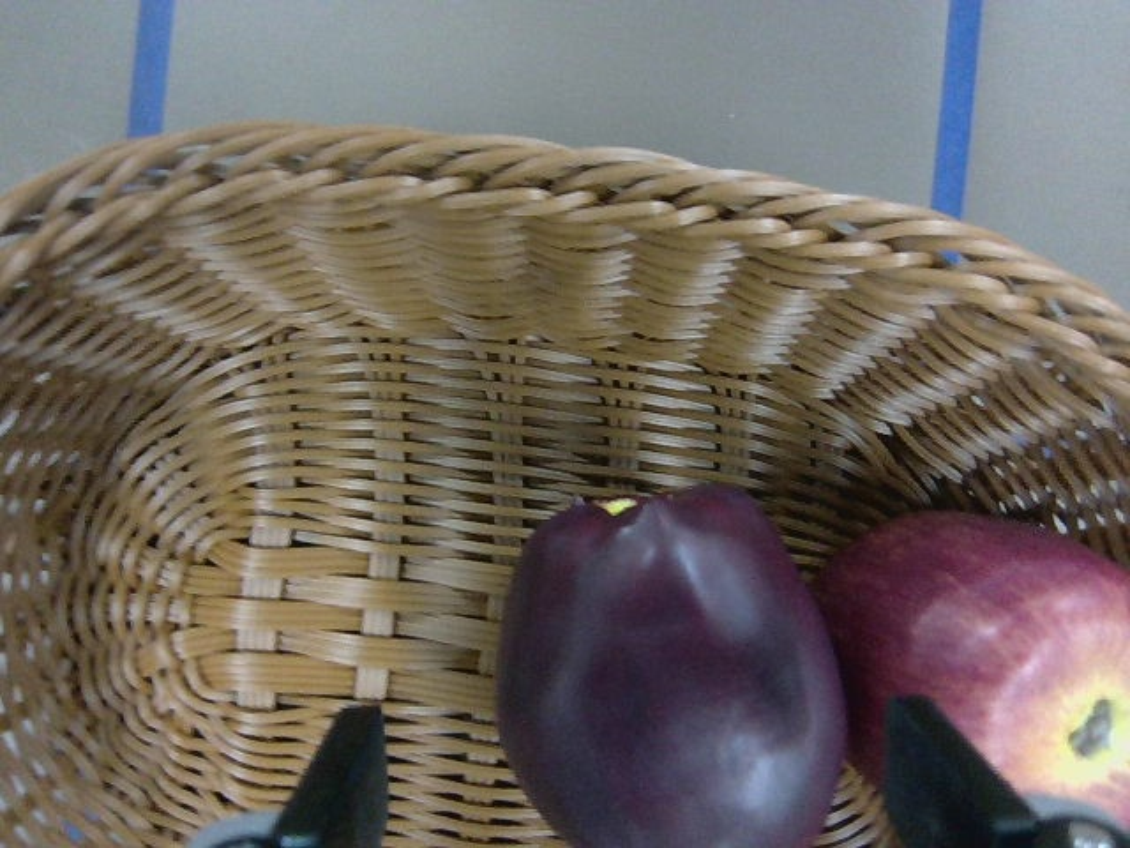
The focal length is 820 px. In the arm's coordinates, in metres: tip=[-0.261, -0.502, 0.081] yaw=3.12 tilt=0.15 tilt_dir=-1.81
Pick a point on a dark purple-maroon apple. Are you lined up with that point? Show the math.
Dark purple-maroon apple: at (673, 698)
Going straight down, the gripper lands at: (628, 718)
Error right in the image ≈ 0.009 m
Error up in the image ≈ 0.004 m
Image right, in the arm's axes = (cos(yaw), sin(yaw)) = (cos(3.12), sin(3.12)) = (-1.000, 0.022)
Image up, in the arm's axes = (-sin(yaw), cos(yaw)) = (-0.022, -1.000)
Move = error right × image right + error up × image up = 0.009 × (-1.000, 0.022) + 0.004 × (-0.022, -1.000) = (-0.009, -0.004) m
New position = tip + move = (-0.261, -0.502) + (-0.009, -0.004) = (-0.270, -0.506) m
Distance to move = √((-0.009)² + (-0.004)²) = 0.010 m
Lined up (within 0.02 m)? 0.010 < 0.02, so yes
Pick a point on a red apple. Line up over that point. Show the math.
Red apple: at (991, 617)
Going straight down, the gripper lands at: (628, 718)
Error right in the image ≈ 0.078 m
Error up in the image ≈ 0.016 m
Image right, in the arm's axes = (cos(yaw), sin(yaw)) = (cos(3.12), sin(3.12)) = (-1.000, 0.022)
Image up, in the arm's axes = (-sin(yaw), cos(yaw)) = (-0.022, -1.000)
Move = error right × image right + error up × image up = 0.078 × (-1.000, 0.022) + 0.016 × (-0.022, -1.000) = (-0.078, -0.014) m
New position = tip + move = (-0.261, -0.502) + (-0.078, -0.014) = (-0.339, -0.516) m
Distance to move = √((-0.078)² + (-0.014)²) = 0.079 m
Lined up already (within 0.02 m)? 0.079 ≥ 0.02, so no
